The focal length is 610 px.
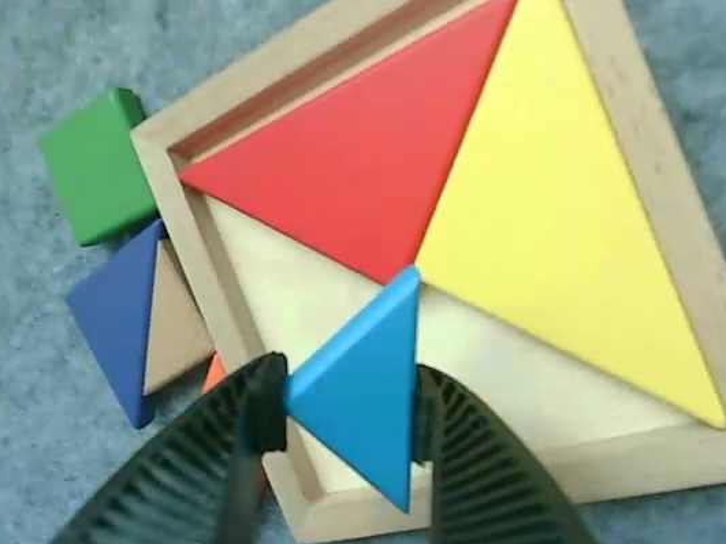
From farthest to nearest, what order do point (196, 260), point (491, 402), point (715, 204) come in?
1. point (196, 260)
2. point (491, 402)
3. point (715, 204)

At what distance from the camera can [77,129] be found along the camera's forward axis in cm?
17.2

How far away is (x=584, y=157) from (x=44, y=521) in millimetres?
227

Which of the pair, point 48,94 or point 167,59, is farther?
point 48,94

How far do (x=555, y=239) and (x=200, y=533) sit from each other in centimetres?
8.4

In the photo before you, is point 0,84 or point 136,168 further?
point 0,84

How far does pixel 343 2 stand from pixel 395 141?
0.032 meters

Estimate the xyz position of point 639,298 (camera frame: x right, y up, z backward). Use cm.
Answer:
(5.3, -0.5, -11.9)

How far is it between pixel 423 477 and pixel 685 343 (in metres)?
0.066

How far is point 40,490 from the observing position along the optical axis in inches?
8.96

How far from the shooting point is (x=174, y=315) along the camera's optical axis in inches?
6.72

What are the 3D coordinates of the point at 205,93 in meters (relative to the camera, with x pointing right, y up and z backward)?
(-0.039, 0.044, -0.151)

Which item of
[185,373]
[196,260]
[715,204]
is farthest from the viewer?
[185,373]

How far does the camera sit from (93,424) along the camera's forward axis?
0.208 meters

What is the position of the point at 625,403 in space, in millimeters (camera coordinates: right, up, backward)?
(54, -27, -128)

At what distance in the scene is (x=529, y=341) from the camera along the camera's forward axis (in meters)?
0.135

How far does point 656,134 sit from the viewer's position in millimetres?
113

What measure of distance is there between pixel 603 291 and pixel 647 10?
0.178 ft

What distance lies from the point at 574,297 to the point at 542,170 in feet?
0.086

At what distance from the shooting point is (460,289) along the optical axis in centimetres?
13.3

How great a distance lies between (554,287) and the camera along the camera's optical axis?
0.125 meters

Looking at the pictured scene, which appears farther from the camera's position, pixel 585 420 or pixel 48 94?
pixel 48 94

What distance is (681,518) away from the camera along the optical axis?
0.132 metres
